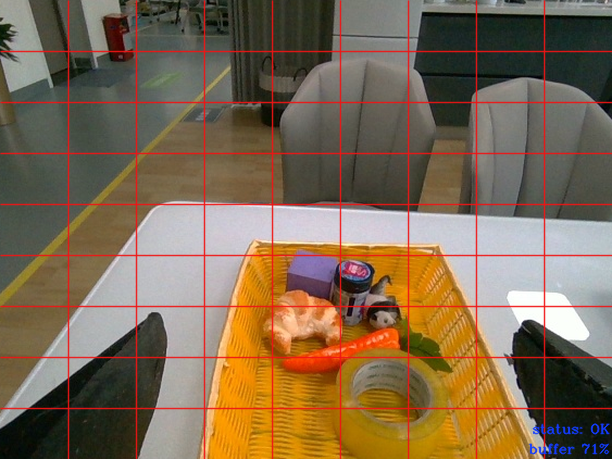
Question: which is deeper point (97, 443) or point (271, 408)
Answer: point (271, 408)

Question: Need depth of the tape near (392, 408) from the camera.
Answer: about 46.7 cm

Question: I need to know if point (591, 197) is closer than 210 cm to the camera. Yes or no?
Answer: yes

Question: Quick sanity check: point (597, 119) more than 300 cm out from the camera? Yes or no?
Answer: no

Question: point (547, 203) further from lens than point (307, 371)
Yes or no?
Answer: yes

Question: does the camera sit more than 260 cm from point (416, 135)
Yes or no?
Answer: no

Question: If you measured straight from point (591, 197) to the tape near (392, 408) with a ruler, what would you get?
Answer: about 97.4 cm

